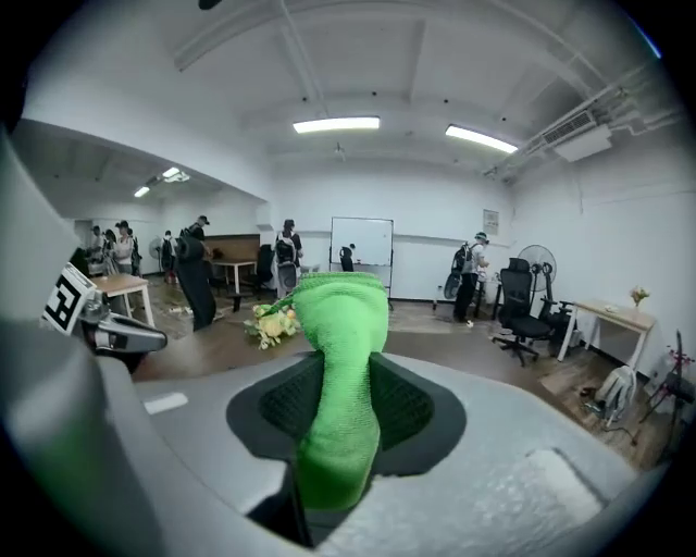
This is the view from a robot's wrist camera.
What is the distance between the spot at (363, 394) and the spot at (433, 300), measured point to point, in feet? Leave out the unit. -> 12.5
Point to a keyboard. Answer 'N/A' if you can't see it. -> N/A
So how far away from us is the spot at (276, 229) in this picture, in feet? Leave out the unit. -> 11.7
Give a pixel on the whiteboard, and its distance along the optical axis in feet. Answer 'N/A' if you can't see it. -> (359, 245), 10.2 feet
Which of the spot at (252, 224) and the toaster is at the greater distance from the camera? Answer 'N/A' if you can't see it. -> N/A
